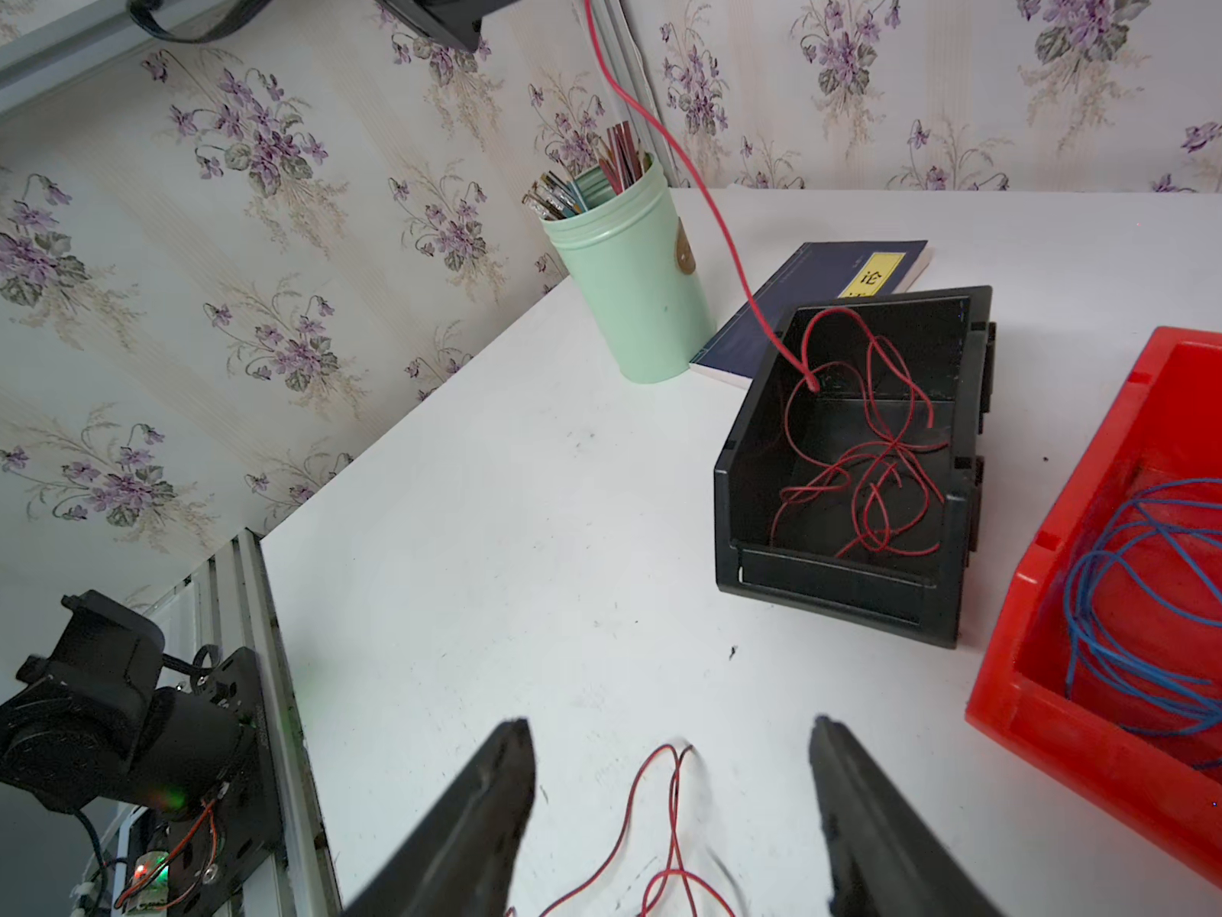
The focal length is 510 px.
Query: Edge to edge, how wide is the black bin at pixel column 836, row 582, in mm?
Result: 123 millimetres.
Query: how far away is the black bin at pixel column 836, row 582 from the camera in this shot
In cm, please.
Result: 25.6 centimetres.
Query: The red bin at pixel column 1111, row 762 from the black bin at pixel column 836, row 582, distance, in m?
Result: 0.111 metres.
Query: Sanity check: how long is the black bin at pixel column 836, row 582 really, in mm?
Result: 183 millimetres.
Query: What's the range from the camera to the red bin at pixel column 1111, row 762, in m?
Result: 0.178 metres.
